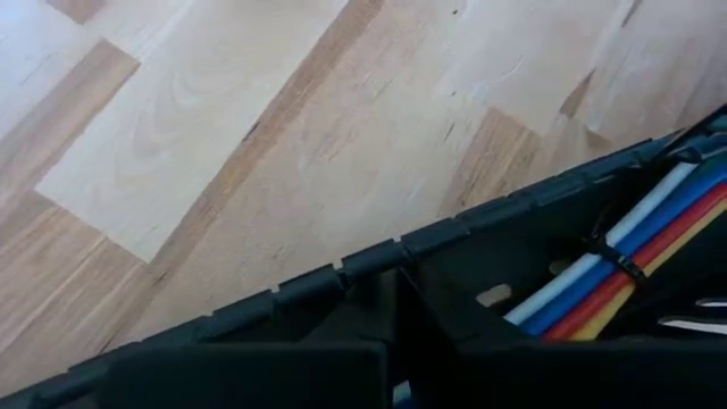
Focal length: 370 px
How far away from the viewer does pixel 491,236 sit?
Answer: roughly 11 cm
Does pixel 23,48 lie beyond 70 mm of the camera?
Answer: yep
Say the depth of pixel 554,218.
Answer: roughly 12 cm
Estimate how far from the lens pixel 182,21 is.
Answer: roughly 12 cm
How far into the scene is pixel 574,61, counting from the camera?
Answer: roughly 13 cm
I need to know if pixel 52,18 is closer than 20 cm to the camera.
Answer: yep
